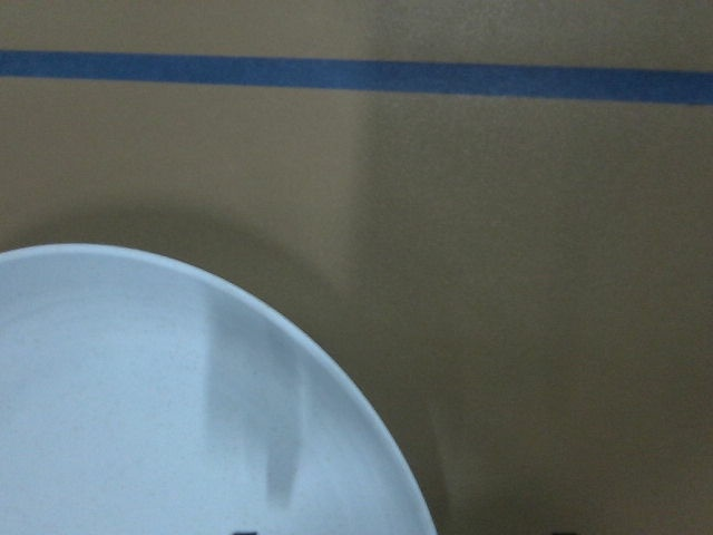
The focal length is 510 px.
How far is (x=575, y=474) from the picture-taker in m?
0.17

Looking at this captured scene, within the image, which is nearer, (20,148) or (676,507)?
(676,507)

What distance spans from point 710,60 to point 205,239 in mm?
179

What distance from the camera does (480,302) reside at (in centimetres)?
17.5

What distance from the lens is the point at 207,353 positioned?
179 mm

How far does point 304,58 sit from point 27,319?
136 mm

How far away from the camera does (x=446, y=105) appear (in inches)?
6.93

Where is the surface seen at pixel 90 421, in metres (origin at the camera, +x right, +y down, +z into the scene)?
(-0.097, 0.057, 0.188)

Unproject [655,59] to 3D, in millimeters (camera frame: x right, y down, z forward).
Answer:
(97, -67, 165)

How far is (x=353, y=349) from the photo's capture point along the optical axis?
0.18 metres

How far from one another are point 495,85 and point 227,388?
13.9 cm

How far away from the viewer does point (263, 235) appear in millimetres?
185

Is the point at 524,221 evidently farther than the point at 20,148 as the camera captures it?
No

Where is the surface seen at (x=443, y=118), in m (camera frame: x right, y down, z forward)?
(0.030, -0.050, 0.176)

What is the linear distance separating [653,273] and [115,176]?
193 mm

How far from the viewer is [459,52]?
0.17 m

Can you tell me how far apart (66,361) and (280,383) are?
0.08 m

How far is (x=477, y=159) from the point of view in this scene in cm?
17.5

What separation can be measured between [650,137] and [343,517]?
16.2 centimetres

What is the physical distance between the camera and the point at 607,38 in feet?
0.55

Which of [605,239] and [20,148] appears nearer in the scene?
[605,239]
